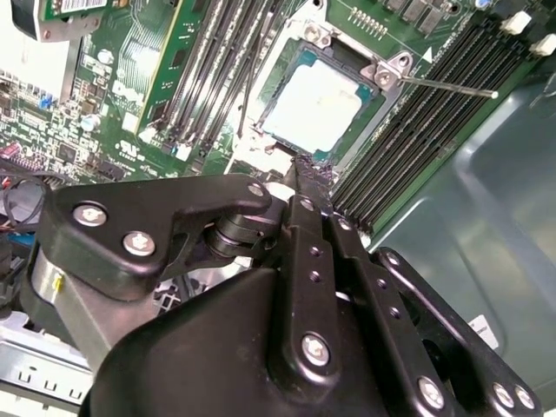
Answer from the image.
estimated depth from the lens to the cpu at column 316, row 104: 7.8 inches
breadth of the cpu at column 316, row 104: 1.7 inches
